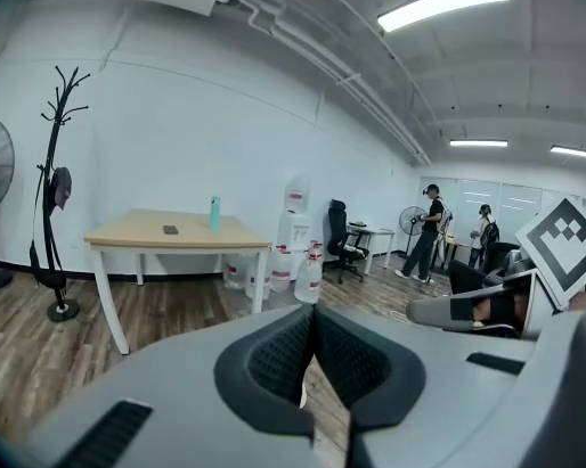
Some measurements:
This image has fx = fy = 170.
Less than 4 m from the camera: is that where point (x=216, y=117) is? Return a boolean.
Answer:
True
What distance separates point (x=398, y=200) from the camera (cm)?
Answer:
About 443.8 cm from the camera.
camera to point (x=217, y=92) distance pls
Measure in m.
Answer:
1.533 m.
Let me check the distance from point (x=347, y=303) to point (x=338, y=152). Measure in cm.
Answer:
Around 240.7 cm.
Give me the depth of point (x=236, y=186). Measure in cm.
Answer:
Roughly 198.2 cm.
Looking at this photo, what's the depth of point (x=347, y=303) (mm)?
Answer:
Depth: 2000 mm.
